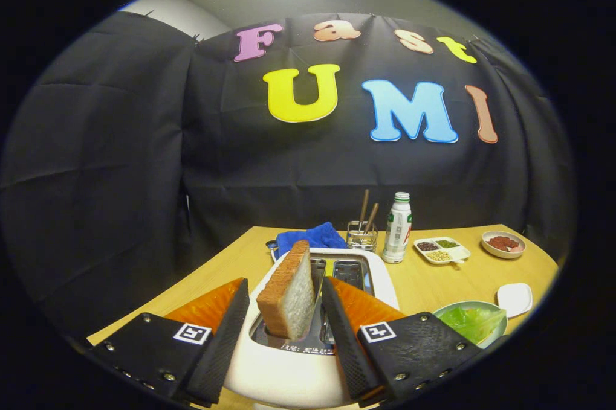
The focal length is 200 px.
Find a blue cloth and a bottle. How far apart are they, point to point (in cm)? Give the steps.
Blue cloth: at (321, 235), depth ~ 51.1 cm
Bottle: at (399, 217), depth ~ 40.9 cm
Gap in the image plane ~ 18.1 cm
Depth gap = 51.1 - 40.9 = 10.2 cm
Distance = sqrt(gap in the image plane**2 + depth gap**2) = sqrt(18.1**2 + 10.2**2) = 20.8 cm
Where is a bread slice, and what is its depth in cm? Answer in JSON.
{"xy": [286, 297], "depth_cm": 11.0}
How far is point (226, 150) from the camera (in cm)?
78.7
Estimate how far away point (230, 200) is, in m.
0.820
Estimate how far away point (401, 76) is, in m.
0.525
